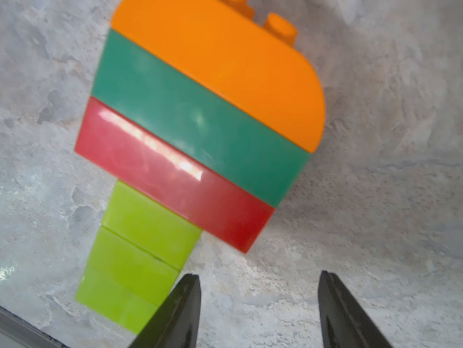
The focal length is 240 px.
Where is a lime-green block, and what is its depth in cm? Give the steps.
Pixel: (136, 217)
Endpoints: (109, 202), (191, 250)
Size in the image = sqrt((191 - 109)^2 + (250 - 202)^2) = 95 px
Actual size ≈ 3.4 cm
Depth = focal length * actual size / size in the image = 240 * 3.4 / 95 = 8.6 cm
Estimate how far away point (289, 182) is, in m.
0.074
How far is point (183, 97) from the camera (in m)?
0.069
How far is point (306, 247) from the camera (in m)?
0.113
